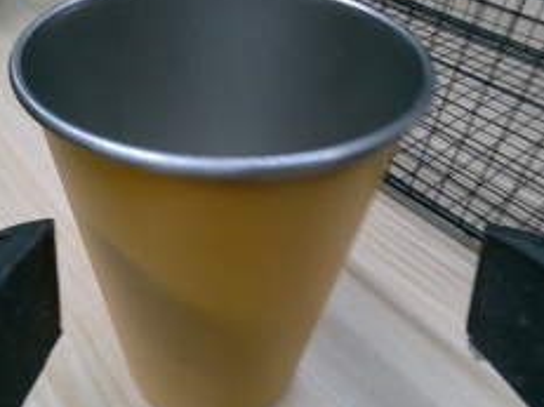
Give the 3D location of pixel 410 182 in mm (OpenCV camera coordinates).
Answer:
(67, -10, 259)

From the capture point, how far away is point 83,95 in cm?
12.9

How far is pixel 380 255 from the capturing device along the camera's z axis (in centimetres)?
22.3

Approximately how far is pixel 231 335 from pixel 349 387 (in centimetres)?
7.4

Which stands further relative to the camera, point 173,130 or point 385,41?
point 173,130

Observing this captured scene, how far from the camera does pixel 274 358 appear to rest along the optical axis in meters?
0.136

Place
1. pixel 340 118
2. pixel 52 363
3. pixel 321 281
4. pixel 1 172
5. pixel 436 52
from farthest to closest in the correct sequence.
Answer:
pixel 436 52, pixel 1 172, pixel 52 363, pixel 340 118, pixel 321 281

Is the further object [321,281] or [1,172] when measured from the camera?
[1,172]

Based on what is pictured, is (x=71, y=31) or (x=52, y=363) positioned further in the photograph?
(x=52, y=363)

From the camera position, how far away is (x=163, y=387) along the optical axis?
144 mm

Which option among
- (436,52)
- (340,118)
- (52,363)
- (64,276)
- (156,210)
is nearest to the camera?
(156,210)

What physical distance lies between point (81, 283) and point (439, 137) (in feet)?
0.666

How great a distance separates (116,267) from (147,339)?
3.3cm

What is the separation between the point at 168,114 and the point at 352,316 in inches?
4.04

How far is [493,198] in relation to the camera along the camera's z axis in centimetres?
25.8

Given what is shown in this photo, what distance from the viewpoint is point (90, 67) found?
0.130m

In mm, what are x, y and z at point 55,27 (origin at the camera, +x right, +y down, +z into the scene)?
(-51, -42, 115)

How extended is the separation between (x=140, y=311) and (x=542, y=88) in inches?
12.60

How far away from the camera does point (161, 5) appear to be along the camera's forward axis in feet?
0.451

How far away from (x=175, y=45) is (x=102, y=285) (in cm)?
7.1

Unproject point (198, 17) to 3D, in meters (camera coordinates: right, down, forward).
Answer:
(-0.021, -0.053, 0.143)

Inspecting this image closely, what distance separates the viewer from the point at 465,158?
0.915ft

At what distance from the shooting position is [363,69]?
130 mm
